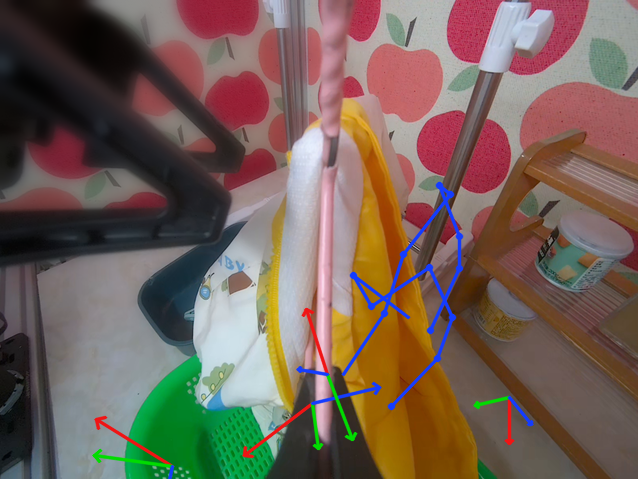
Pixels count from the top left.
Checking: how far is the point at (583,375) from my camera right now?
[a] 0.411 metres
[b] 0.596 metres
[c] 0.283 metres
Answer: [a]
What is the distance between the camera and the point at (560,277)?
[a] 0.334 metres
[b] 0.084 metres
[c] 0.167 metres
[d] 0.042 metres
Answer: [a]
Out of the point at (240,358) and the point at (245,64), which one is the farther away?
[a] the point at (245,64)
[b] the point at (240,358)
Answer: [a]
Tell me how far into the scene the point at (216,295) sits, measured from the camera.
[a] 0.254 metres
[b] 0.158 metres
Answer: [a]
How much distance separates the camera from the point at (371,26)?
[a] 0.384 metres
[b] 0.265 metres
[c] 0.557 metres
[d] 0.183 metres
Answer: [c]
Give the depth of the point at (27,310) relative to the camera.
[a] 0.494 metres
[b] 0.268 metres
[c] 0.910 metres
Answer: [a]
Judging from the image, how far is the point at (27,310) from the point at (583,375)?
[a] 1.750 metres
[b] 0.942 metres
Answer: [b]
